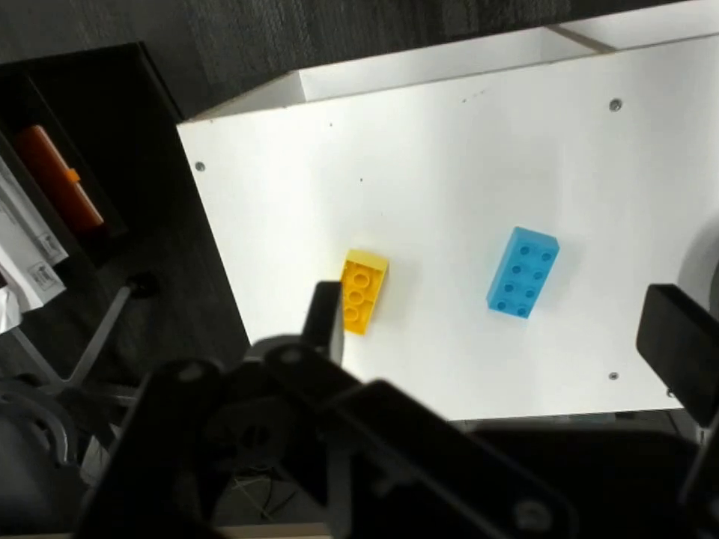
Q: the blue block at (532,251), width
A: Something like 3.5 centimeters.
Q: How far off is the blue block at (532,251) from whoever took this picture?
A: Somewhere near 39.3 centimeters.
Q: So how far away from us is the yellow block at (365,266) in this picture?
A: 41.8 centimeters from the camera.
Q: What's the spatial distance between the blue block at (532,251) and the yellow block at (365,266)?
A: Straight line: 12.3 centimeters.
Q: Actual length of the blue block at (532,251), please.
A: I'd say 6.4 centimeters.
